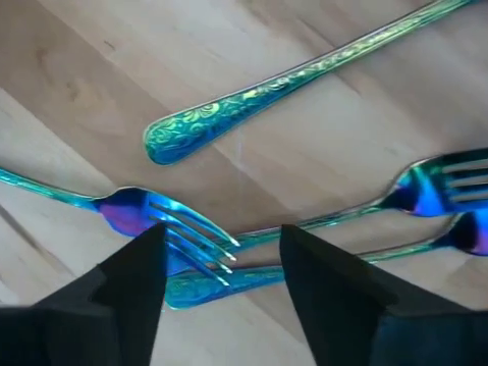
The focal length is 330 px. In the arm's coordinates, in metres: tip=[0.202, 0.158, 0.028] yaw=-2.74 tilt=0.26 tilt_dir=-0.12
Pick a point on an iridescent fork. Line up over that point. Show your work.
Iridescent fork: at (484, 232)
Going straight down, the gripper lands at: (238, 209)
Error right in the picture ~ 0.089 m
Error up in the picture ~ -0.002 m
Picture right, in the arm's axes = (cos(yaw), sin(yaw)) = (cos(-2.74), sin(-2.74)) = (-0.920, -0.391)
Picture up, in the arm's axes = (-sin(yaw), cos(yaw)) = (0.391, -0.920)
Move = error right * picture right + error up * picture up = 0.089 * (-0.920, -0.391) + (-0.002) * (0.391, -0.920) = (-0.083, -0.033) m
New position = tip + move = (0.202, 0.158) + (-0.083, -0.033) = (0.119, 0.125) m
Distance to move = sqrt((-0.083)**2 + (-0.033)**2) = 0.089 m
Lined up to begin with (within 0.02 m)? 0.089 >= 0.02, so no
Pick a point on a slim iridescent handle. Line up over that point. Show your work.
Slim iridescent handle: at (178, 134)
Going straight down, the gripper lands at: (238, 209)
Error right in the picture ~ -0.026 m
Error up in the picture ~ 0.030 m
Picture right, in the arm's axes = (cos(yaw), sin(yaw)) = (cos(-2.74), sin(-2.74)) = (-0.920, -0.391)
Picture up, in the arm's axes = (-sin(yaw), cos(yaw)) = (0.391, -0.920)
Move = error right * picture right + error up * picture up = -0.026 * (-0.920, -0.391) + 0.030 * (0.391, -0.920) = (0.036, -0.017) m
New position = tip + move = (0.202, 0.158) + (0.036, -0.017) = (0.238, 0.141) m
Distance to move = sqrt(0.036**2 + (-0.017)**2) = 0.040 m
Lined up to begin with (within 0.02 m)? 0.040 >= 0.02, so no
